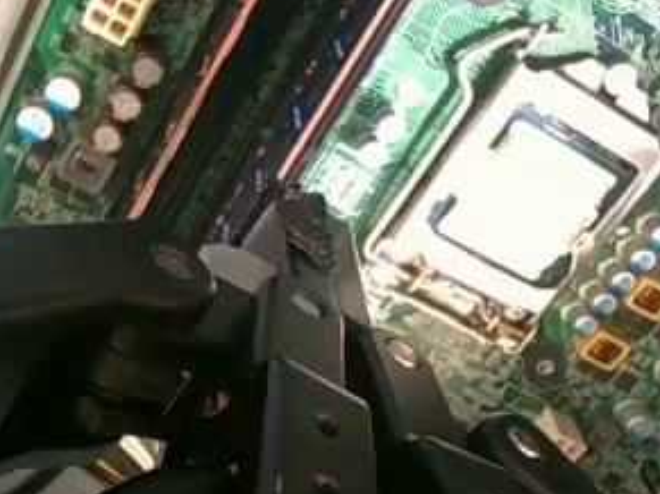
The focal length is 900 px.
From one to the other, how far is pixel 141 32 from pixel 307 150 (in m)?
0.04

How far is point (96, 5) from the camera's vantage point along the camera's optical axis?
0.605 feet

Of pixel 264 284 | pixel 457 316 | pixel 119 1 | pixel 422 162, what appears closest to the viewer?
pixel 264 284

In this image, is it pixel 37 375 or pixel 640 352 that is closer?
pixel 37 375

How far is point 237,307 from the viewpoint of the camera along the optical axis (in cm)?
12.0

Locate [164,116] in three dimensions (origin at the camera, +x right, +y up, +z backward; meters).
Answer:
(-0.037, 0.029, -0.198)

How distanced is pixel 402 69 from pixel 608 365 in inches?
3.87

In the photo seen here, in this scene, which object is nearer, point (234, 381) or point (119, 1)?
point (234, 381)

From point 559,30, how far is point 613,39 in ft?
0.05

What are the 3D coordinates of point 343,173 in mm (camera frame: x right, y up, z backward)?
(3, 18, -218)

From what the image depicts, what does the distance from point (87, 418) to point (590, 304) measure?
16.2cm

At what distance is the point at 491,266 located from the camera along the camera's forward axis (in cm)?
22.8

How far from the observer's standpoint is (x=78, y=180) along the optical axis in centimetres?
20.7

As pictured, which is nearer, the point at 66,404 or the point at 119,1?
the point at 66,404

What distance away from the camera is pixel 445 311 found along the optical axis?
9.28 inches

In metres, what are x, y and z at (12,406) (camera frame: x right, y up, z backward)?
(-0.036, -0.018, -0.098)

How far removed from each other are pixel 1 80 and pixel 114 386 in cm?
13.2

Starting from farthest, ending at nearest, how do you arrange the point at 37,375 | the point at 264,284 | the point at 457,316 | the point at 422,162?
the point at 457,316, the point at 422,162, the point at 264,284, the point at 37,375

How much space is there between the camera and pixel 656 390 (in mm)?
256

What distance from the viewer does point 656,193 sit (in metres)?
0.22

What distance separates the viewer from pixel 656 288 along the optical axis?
23.4 centimetres

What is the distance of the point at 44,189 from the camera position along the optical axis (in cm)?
21.5
